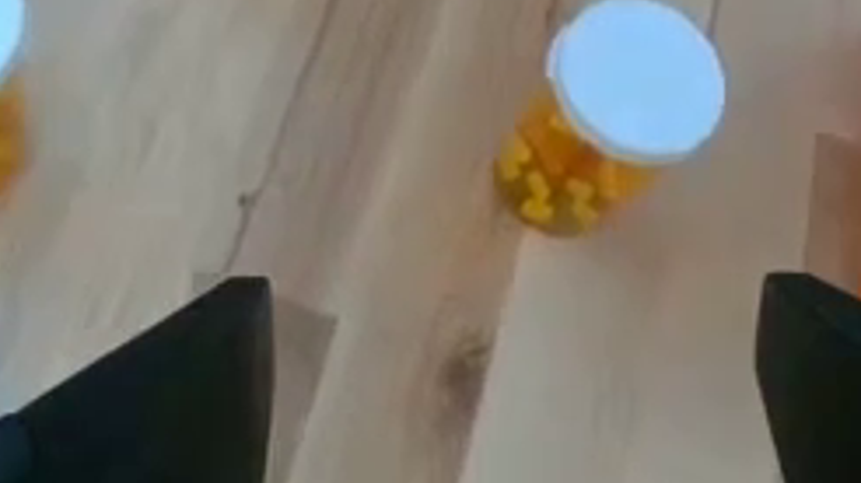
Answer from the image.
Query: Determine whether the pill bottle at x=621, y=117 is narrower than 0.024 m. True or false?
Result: False.
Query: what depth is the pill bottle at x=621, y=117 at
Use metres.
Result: 0.280 m.
